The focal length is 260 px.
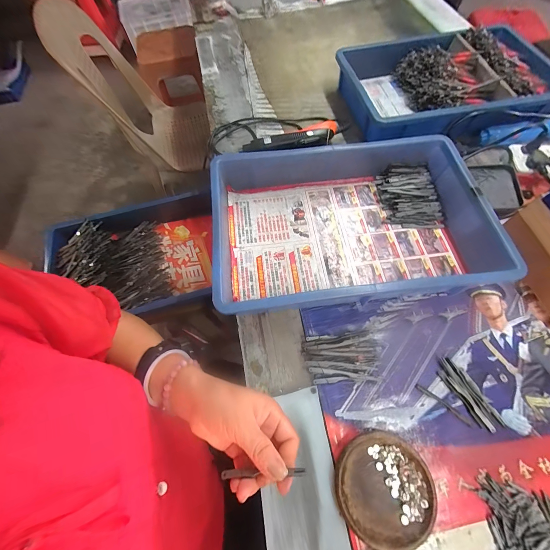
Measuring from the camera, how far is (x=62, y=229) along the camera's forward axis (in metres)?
0.639

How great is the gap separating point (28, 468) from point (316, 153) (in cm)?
51.4

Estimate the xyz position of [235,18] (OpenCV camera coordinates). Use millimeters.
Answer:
(-134, -863, 859)

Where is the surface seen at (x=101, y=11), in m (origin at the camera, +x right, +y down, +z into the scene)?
(-1.259, -1.916, 1.856)

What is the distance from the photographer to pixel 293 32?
2.595 feet

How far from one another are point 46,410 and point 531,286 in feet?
2.065

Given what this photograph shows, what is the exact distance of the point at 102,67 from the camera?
1756 mm

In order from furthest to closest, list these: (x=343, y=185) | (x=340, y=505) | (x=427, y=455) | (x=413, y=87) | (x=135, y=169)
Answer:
(x=135, y=169), (x=413, y=87), (x=343, y=185), (x=427, y=455), (x=340, y=505)

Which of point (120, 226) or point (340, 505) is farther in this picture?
point (120, 226)

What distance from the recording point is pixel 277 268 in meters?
0.442

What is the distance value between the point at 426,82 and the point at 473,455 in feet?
2.363

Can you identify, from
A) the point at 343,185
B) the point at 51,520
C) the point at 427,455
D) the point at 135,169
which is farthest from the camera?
the point at 135,169

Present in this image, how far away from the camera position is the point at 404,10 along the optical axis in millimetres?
911

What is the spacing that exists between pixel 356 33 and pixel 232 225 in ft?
2.743

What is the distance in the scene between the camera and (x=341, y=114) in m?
0.617

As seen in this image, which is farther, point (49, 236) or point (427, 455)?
point (49, 236)

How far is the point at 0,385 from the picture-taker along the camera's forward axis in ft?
0.492

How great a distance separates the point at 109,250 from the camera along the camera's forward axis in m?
0.638

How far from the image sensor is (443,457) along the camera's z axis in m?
0.331

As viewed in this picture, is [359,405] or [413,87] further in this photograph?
[413,87]

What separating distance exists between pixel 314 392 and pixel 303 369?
1.34 inches

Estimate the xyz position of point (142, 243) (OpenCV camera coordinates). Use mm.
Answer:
(-336, -79, 649)

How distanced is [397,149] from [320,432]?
19.46 inches
